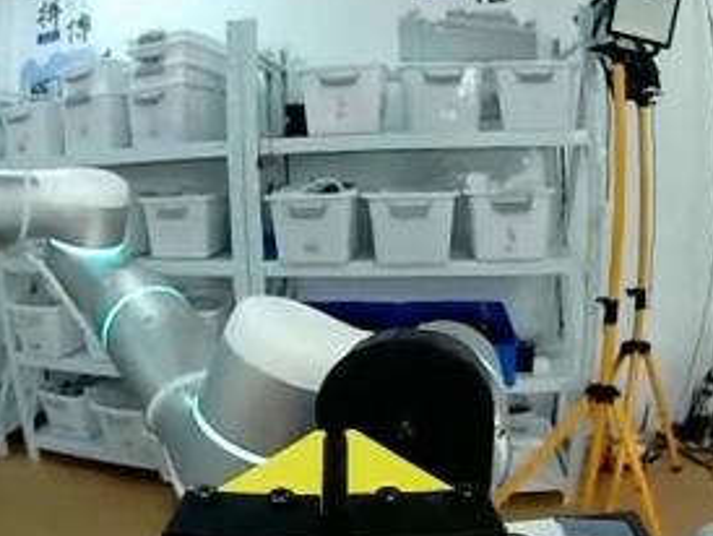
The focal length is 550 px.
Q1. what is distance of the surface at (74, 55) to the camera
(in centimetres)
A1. About 235.4 cm

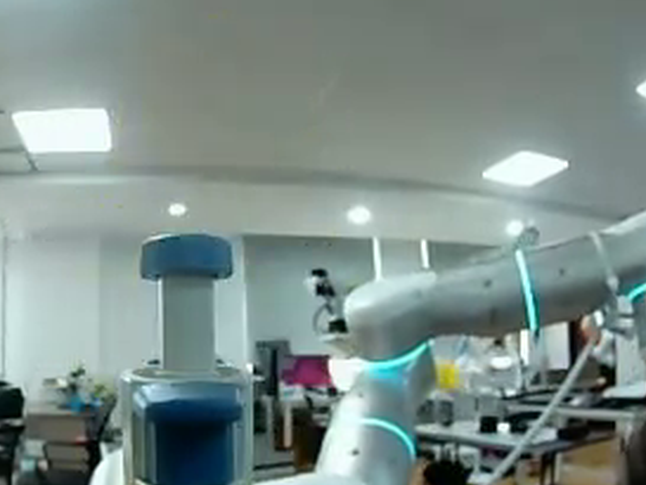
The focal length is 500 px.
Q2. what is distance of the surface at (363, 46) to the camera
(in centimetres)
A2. About 250.7 cm

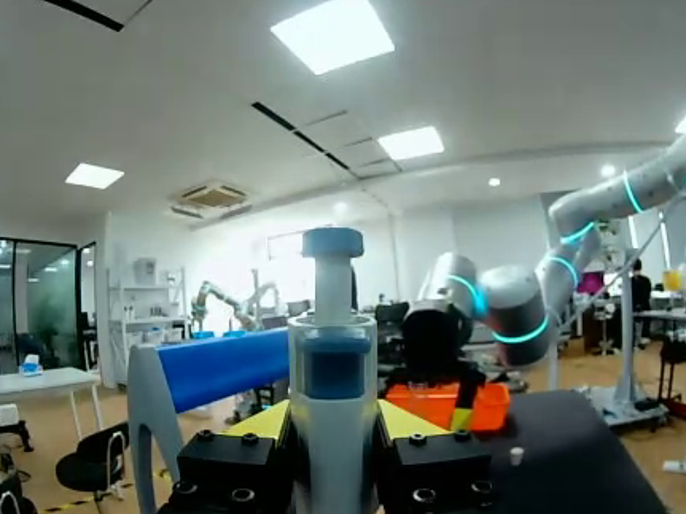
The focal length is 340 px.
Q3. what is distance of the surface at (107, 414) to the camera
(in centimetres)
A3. About 259.6 cm

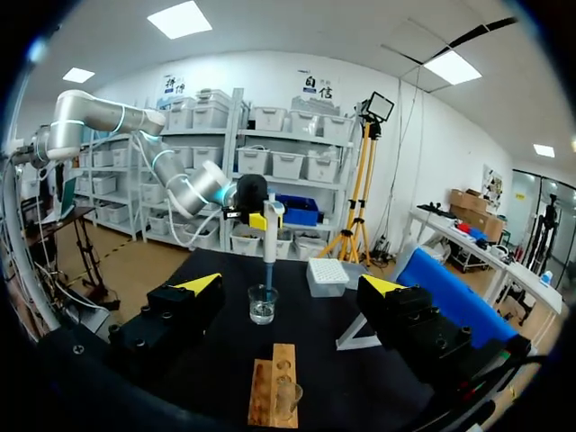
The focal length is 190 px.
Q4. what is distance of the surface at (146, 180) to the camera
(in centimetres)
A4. About 201.5 cm

